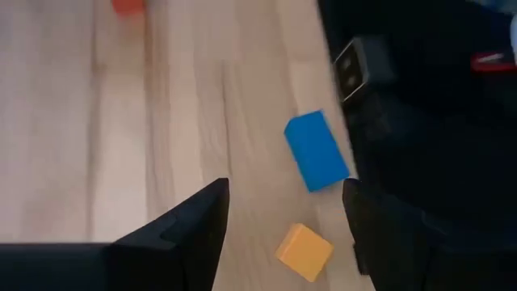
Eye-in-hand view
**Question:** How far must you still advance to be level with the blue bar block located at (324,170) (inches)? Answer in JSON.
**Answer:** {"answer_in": 3.7}

